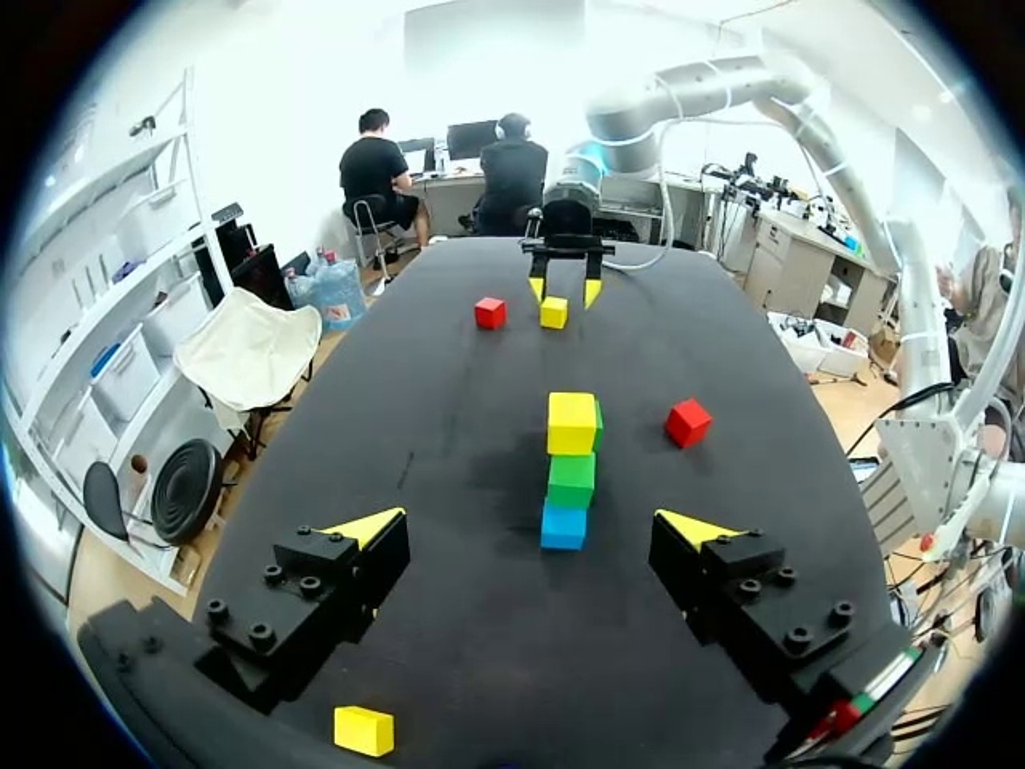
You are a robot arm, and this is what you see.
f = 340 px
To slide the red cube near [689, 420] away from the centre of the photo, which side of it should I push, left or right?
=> Left.
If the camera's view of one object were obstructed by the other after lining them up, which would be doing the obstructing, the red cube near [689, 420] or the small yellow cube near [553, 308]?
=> The red cube.
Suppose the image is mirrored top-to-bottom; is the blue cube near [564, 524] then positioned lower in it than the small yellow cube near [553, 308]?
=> No.
